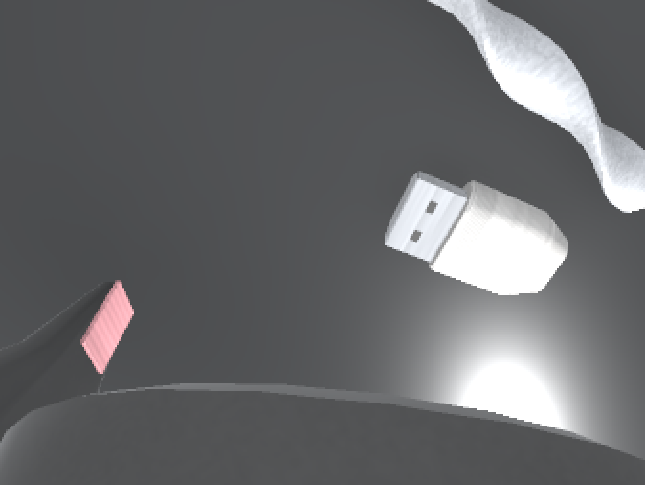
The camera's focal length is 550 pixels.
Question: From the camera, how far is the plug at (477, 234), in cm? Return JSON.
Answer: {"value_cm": 9}

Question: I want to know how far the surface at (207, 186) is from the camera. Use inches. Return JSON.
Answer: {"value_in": 4}

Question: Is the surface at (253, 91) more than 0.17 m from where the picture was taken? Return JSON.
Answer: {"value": false}

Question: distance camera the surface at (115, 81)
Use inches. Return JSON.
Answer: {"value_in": 4}

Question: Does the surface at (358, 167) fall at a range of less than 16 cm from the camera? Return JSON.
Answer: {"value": true}

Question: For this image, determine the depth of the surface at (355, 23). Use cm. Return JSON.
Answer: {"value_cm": 8}

